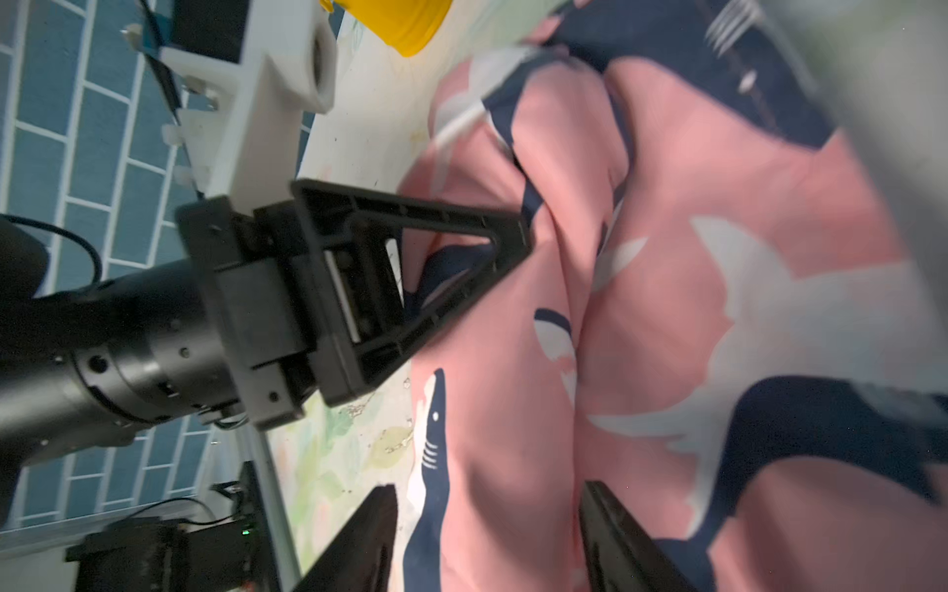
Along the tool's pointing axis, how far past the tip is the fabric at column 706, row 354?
3.3 centimetres or so.
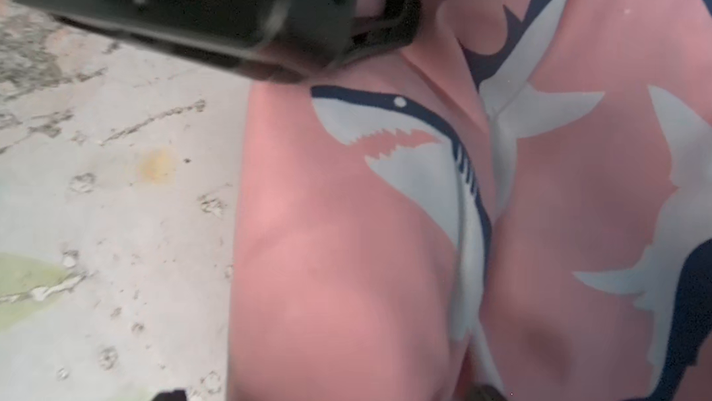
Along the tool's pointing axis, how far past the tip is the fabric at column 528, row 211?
7.2 centimetres or so.
